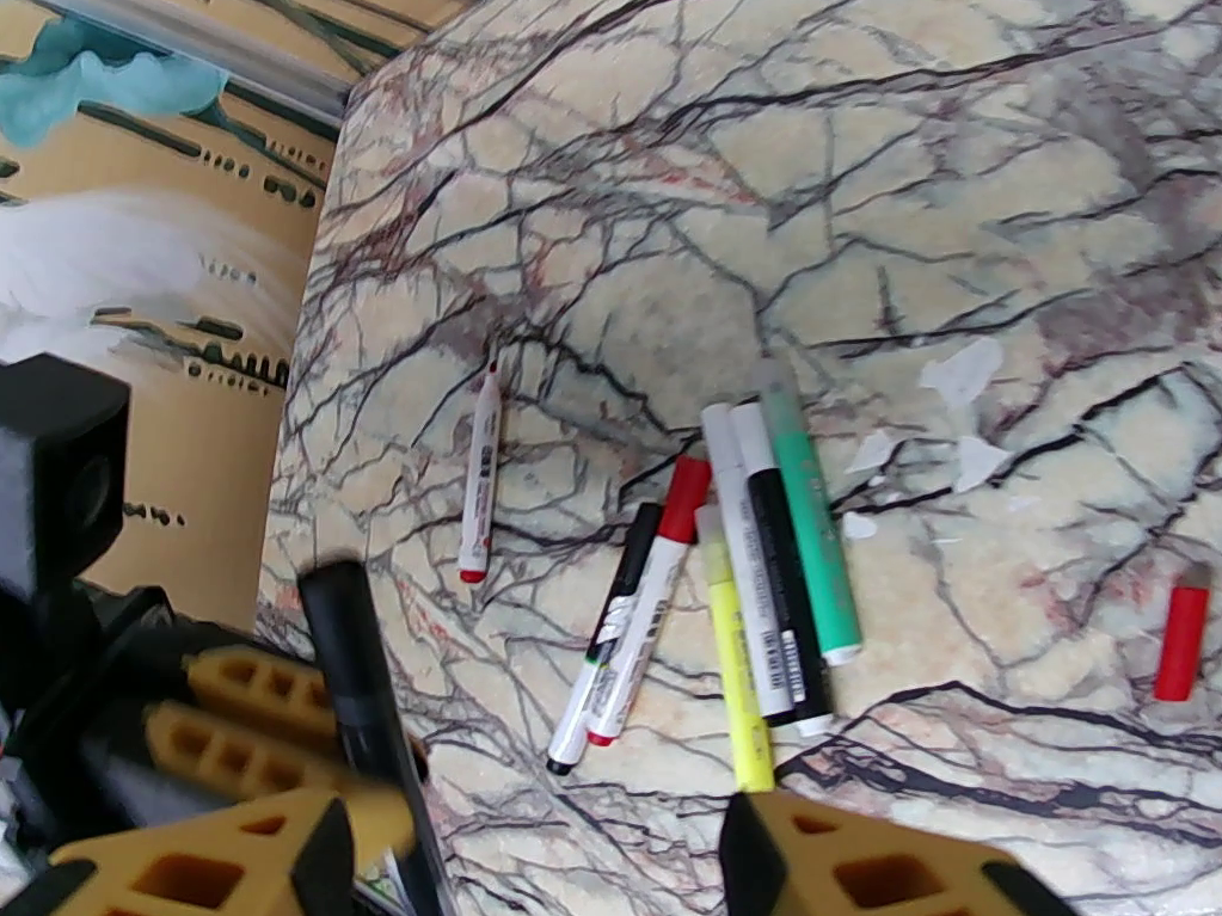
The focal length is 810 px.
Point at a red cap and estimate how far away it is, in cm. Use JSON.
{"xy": [691, 474], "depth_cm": 35.2}
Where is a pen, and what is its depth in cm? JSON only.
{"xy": [567, 742], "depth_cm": 36.1}
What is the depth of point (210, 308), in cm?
74.9
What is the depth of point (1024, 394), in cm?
26.0
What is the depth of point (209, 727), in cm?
16.1
